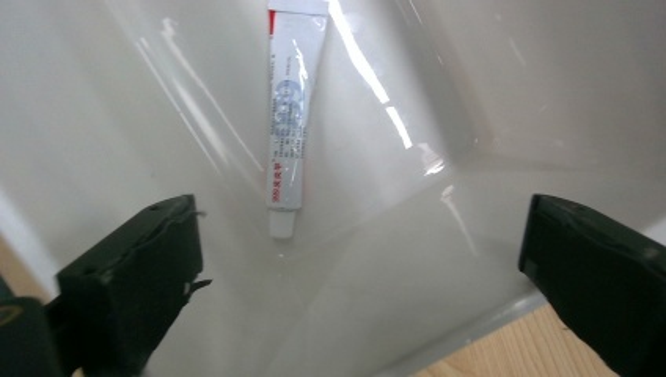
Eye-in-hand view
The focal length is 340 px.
Operator: Estimate the real-world distance between the spot at pixel (446,139) and the spot at pixel (406,137). I need it in cm. Format: JSON
Robot: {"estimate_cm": 2.5}
Operator: Guess how far the spot at pixel (101,358) is from the lens. I need it in cm. Format: JSON
Robot: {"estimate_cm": 6.1}
Operator: 10cm — is the spot at pixel (373,32) closer than that to the camera? Format: JSON
Robot: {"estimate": false}
Operator: How far is the spot at pixel (343,49) from where the picture was taken? I need it in cm. Format: JSON
Robot: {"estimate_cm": 20.0}
Operator: Estimate how far the spot at pixel (178,154) lies from the spot at pixel (101,358) in the physical scene. I need it in cm. Format: JSON
Robot: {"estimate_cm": 14.4}
